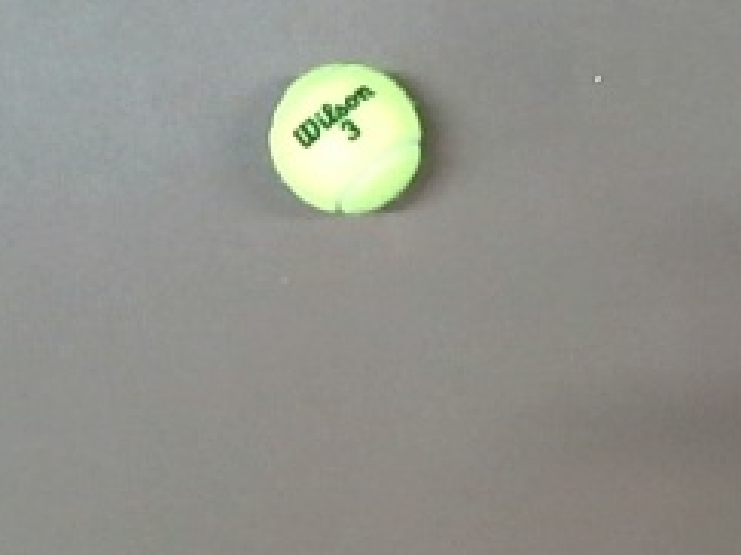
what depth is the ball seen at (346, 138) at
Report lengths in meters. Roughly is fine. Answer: 0.52 meters.
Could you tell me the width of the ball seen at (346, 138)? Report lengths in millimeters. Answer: 67 millimeters.
